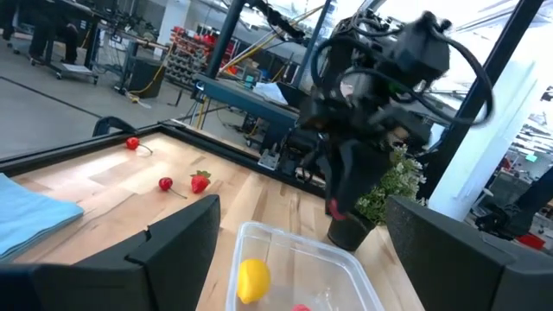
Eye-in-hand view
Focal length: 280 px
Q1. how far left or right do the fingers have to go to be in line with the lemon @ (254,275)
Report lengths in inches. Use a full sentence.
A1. The horizontal offset in the image from the tool tip to the lemon @ (254,275) is 1.5 inches to the left.

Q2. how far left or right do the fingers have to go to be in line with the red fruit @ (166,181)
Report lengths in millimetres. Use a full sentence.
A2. The left/right displacement of the red fruit @ (166,181) relative to the tool tip is 211 millimetres to the left.

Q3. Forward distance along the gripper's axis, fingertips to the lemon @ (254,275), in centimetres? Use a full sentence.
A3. The along-axis distance from the fingertips to the lemon @ (254,275) works out to 15.7 centimetres.

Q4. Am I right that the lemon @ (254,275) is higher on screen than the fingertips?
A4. No.

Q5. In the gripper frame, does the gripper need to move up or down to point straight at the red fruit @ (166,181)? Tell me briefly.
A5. Move down.

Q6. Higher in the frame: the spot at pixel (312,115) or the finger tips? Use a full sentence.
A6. In the frame, the spot at pixel (312,115) appears higher than the finger tips.

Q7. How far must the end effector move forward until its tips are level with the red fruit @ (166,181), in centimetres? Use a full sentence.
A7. Ignoring sideways offset, the red fruit @ (166,181) is ahead of the fingertips along the gripper's pointing direction by 35.3 centimetres.

